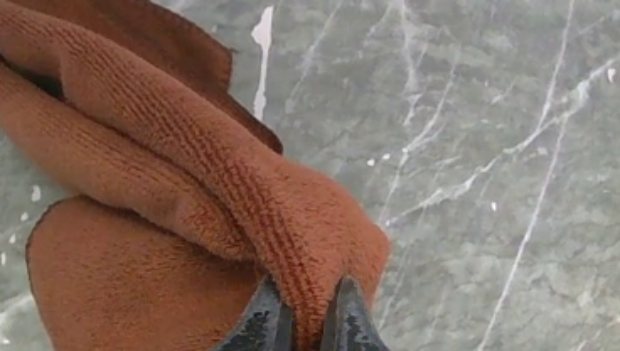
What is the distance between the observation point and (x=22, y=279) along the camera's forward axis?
1.045ft

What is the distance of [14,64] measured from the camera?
10.94 inches

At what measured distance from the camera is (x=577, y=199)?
1.565ft

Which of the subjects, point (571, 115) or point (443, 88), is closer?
point (443, 88)

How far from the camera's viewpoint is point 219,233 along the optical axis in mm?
157

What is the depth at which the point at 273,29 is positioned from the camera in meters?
0.377

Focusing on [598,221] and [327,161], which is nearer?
[327,161]

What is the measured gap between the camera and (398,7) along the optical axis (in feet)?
1.356

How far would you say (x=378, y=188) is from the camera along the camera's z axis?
1.325 ft

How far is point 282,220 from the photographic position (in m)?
0.141

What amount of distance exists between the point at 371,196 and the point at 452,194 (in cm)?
5.7

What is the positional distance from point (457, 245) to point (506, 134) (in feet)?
0.257

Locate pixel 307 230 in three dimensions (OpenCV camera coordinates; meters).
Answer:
(0.000, 0.011, 0.140)

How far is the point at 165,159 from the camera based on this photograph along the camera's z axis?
0.589ft

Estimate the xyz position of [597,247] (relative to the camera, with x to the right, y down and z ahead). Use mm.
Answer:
(197, 49, 485)

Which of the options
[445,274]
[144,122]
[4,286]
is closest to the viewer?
[144,122]

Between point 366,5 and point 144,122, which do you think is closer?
point 144,122

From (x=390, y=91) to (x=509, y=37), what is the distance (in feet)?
0.323

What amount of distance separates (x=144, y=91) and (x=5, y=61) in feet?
0.386

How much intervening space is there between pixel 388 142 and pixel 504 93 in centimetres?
9.3

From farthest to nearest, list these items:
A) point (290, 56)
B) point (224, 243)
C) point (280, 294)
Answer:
point (290, 56) → point (224, 243) → point (280, 294)

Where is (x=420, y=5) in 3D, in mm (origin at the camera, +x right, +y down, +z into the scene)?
(64, -97, 421)
